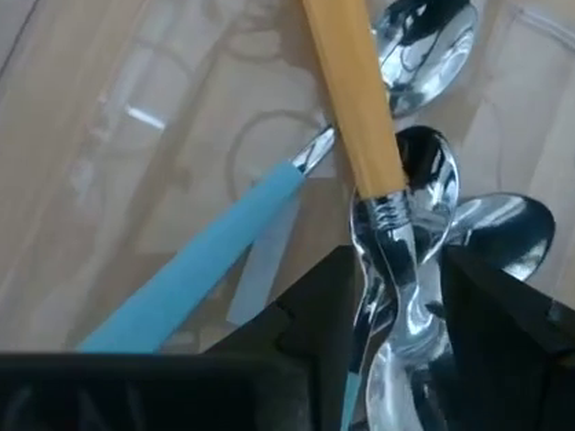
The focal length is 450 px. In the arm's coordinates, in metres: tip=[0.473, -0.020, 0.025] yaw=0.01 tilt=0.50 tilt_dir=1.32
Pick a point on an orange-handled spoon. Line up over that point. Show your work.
Orange-handled spoon: pixel (343, 59)
Spot straight below the gripper: (391, 259)
Offset right in the picture ≈ -0.013 m
Offset up in the picture ≈ 0.051 m
Picture right, in the arm's axes = (cos(yaw), sin(yaw)) = (cos(0.01), sin(0.01)) = (1.000, 0.010)
Picture up, in the arm's axes = (-sin(yaw), cos(yaw)) = (-0.010, 1.000)
Move = offset right × picture right + offset up × picture up = -0.013 × (1.000, 0.010) + 0.051 × (-0.010, 1.000) = (-0.014, 0.051) m
Target = tip + move = (0.473, -0.020) + (-0.014, 0.051) = (0.459, 0.031) m
Length of the move = √((-0.014)² + 0.051²) = 0.053 m
Lined up already (within 0.02 m)? 0.053 ≥ 0.02, so no
